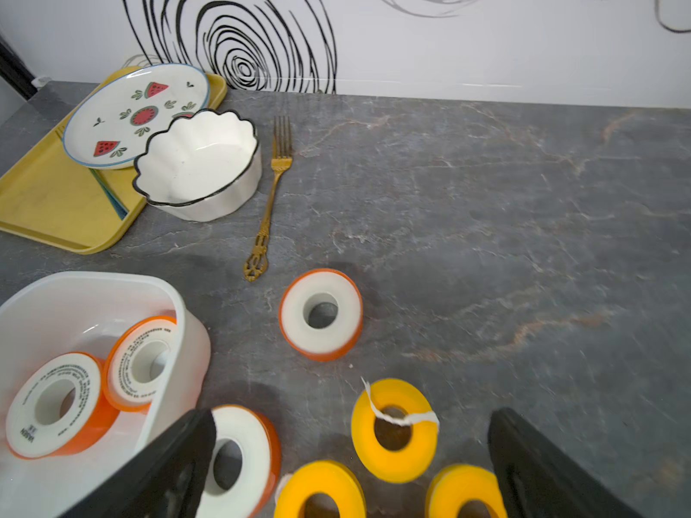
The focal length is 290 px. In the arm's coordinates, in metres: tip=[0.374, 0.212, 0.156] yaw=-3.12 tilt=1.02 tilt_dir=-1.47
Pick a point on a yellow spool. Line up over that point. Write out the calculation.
Yellow spool: pixel (394, 430)
Going straight down, the gripper lands at: (372, 438)
Offset right in the image ≈ 0.015 m
Offset up in the image ≈ 0.006 m
Image right, in the arm's axes = (cos(yaw), sin(yaw)) = (cos(-3.12), sin(-3.12)) = (-1.000, -0.022)
Image up, in the arm's axes = (-sin(yaw), cos(yaw)) = (0.022, -1.000)
Move = offset right × image right + offset up × image up = 0.015 × (-1.000, -0.022) + 0.006 × (0.022, -1.000) = (-0.015, -0.006) m
Target = tip + move = (0.374, 0.212) + (-0.015, -0.006) = (0.359, 0.206) m
Length of the move = √((-0.015)² + (-0.006)²) = 0.016 m
Lined up to begin with (within 0.02 m)? 0.016 < 0.02, so yes
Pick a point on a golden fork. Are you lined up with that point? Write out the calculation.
Golden fork: pixel (273, 188)
Going straight down, the gripper lands at: (372, 438)
Offset right in the image ≈ -0.109 m
Offset up in the image ≈ 0.234 m
Image right, in the arm's axes = (cos(yaw), sin(yaw)) = (cos(-3.12), sin(-3.12)) = (-1.000, -0.022)
Image up, in the arm's axes = (-sin(yaw), cos(yaw)) = (0.022, -1.000)
Move = offset right × image right + offset up × image up = -0.109 × (-1.000, -0.022) + 0.234 × (0.022, -1.000) = (0.114, -0.232) m
Target = tip + move = (0.374, 0.212) + (0.114, -0.232) = (0.488, -0.020) m
Length of the move = √(0.114² + (-0.232)²) = 0.258 m
Lined up (within 0.02 m)? 0.258 ≥ 0.02, so no
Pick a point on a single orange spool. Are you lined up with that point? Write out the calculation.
Single orange spool: pixel (321, 314)
Going straight down, the gripper lands at: (372, 438)
Offset right in the image ≈ -0.046 m
Offset up in the image ≈ 0.093 m
Image right, in the arm's axes = (cos(yaw), sin(yaw)) = (cos(-3.12), sin(-3.12)) = (-1.000, -0.022)
Image up, in the arm's axes = (-sin(yaw), cos(yaw)) = (0.022, -1.000)
Move = offset right × image right + offset up × image up = -0.046 × (-1.000, -0.022) + 0.093 × (0.022, -1.000) = (0.048, -0.092) m
Target = tip + move = (0.374, 0.212) + (0.048, -0.092) = (0.422, 0.120) m
Length of the move = √(0.048² + (-0.092)²) = 0.104 m
Lined up (within 0.02 m)? 0.104 ≥ 0.02, so no
